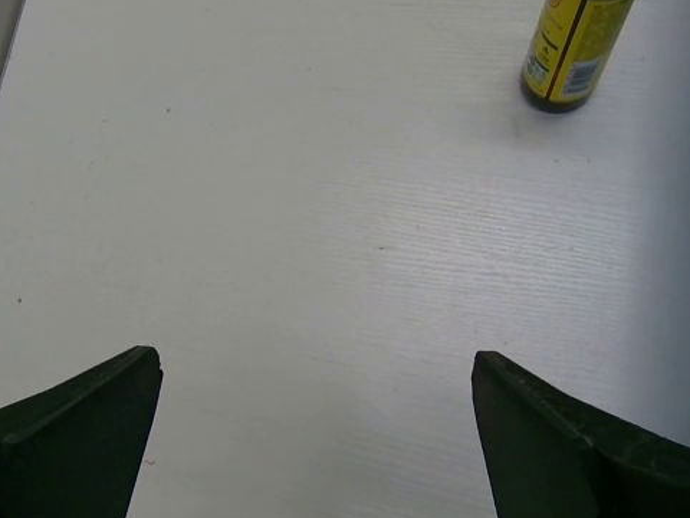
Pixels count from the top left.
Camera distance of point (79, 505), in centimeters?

10 centimeters

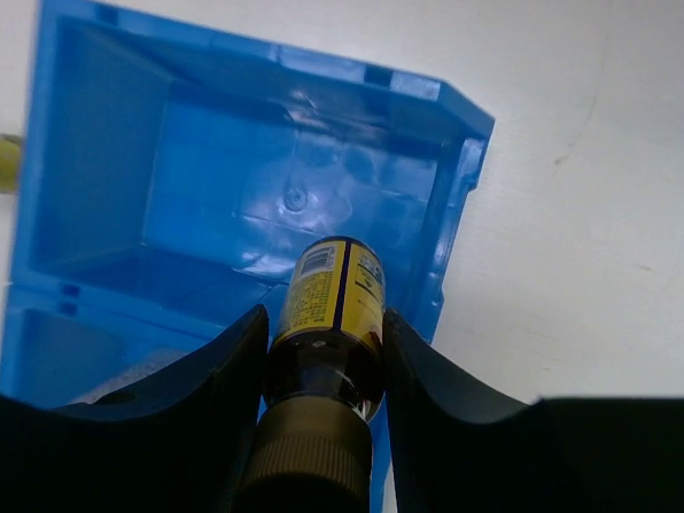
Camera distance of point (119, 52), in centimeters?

27 centimeters

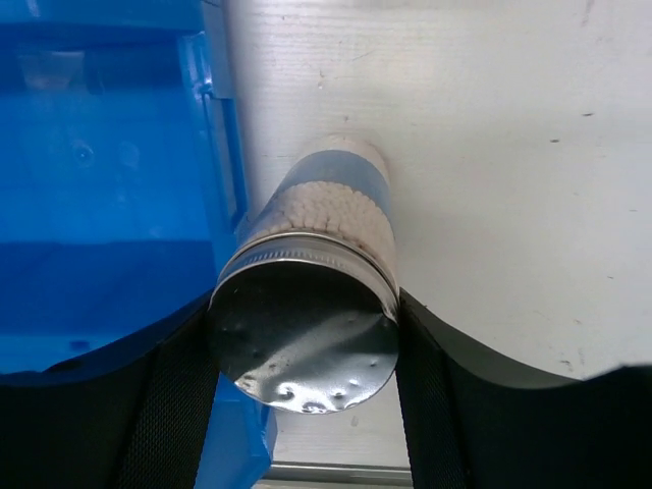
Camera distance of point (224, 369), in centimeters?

12 centimeters

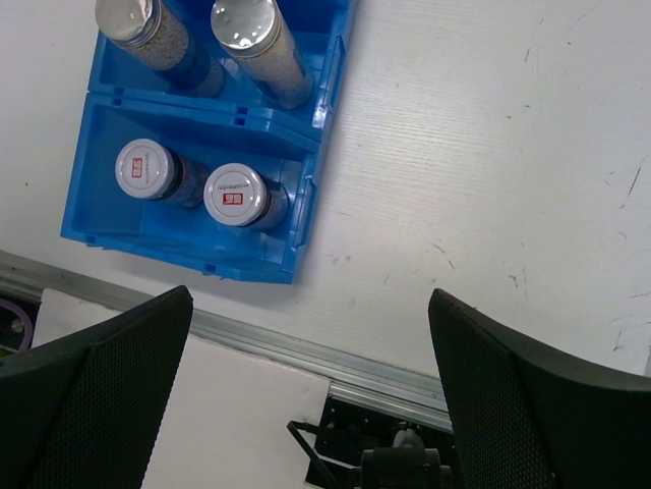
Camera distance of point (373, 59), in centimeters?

46 centimeters

